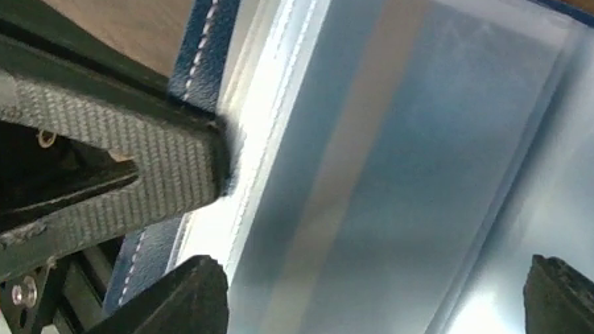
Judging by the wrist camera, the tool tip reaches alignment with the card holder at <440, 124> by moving up.
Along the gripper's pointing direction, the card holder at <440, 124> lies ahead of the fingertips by 2 centimetres.
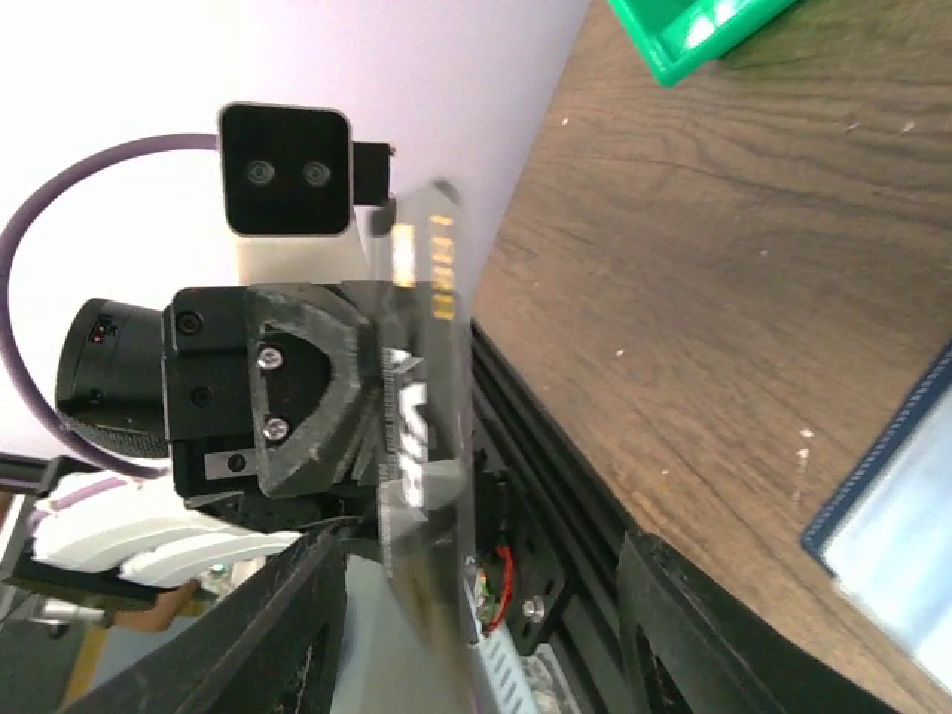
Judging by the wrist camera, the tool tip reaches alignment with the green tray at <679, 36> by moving up.
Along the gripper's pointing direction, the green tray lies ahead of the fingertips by 30 centimetres.
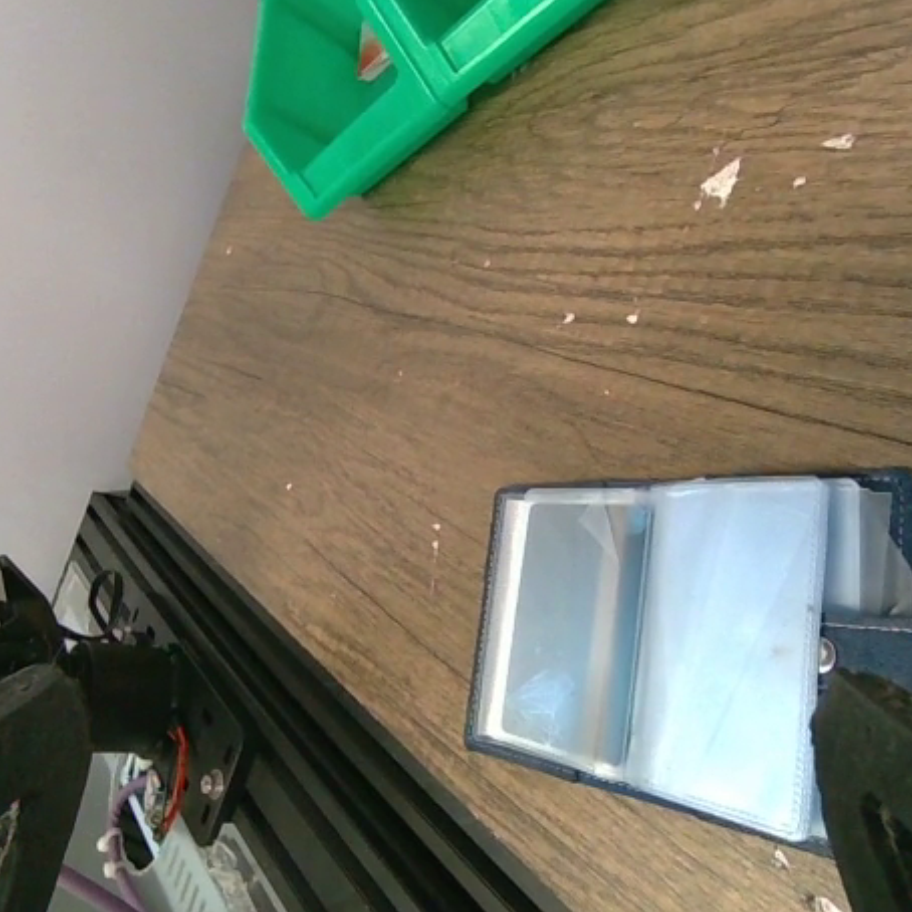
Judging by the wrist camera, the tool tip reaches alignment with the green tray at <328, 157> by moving up.
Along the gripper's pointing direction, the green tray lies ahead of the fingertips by 40 centimetres.
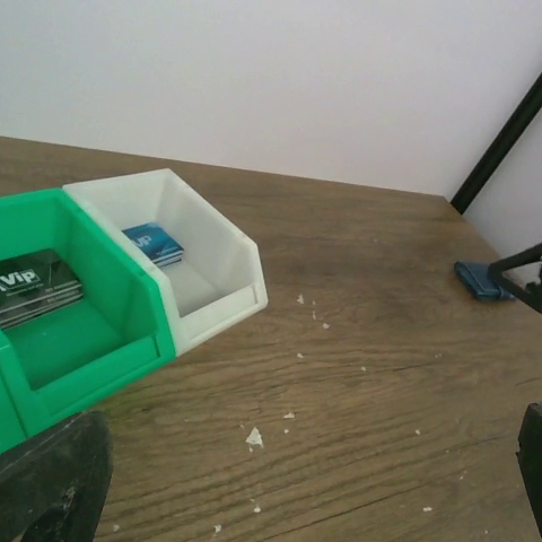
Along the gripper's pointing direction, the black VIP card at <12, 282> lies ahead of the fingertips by 26 centimetres.
